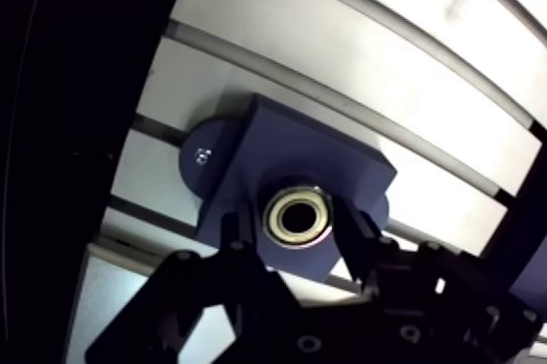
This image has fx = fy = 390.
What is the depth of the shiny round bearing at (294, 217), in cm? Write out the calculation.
Actual size ≈ 3.1 cm
Opposite edges: (263, 217), (330, 217)
Size in pixels = 330 − 263 = 67 px
Distance = focal length × actual size ÷ size in pixels = 390 × 3.1 ÷ 67 = 18.0 cm
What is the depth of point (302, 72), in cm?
17.6
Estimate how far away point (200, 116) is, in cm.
18.7
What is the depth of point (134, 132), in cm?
19.2
